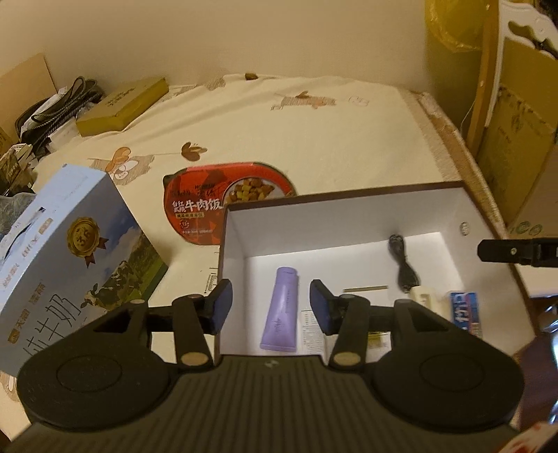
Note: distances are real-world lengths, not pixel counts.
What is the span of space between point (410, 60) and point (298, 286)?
90.3cm

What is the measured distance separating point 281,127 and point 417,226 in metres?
0.44

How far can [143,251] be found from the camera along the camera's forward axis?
1.120 ft

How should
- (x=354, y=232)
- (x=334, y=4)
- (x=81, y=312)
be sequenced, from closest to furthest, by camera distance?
1. (x=81, y=312)
2. (x=354, y=232)
3. (x=334, y=4)

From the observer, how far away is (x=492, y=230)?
24.8 centimetres

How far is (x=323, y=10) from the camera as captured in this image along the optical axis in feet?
2.20

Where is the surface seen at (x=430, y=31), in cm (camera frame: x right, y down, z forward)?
(51.5, -61.3, 54.7)

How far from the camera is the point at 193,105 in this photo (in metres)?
0.83

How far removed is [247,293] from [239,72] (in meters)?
0.93

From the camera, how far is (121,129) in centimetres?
80.3

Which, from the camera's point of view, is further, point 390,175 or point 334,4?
point 334,4

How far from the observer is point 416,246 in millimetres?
378

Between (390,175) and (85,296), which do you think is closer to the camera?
(85,296)

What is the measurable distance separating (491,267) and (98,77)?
1657 millimetres

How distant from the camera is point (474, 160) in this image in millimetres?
493

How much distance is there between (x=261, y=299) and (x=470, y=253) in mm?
321

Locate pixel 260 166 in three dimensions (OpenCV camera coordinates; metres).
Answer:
(-0.015, -0.077, 0.357)

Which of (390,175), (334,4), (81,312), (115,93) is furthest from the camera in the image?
(115,93)

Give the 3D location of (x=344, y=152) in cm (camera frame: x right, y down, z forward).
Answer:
(16.8, -16.0, 56.9)

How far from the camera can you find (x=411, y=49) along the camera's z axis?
0.68 metres

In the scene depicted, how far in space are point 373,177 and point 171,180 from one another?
384 millimetres

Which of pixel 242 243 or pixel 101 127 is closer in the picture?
pixel 242 243

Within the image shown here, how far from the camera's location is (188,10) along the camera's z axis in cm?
73.6
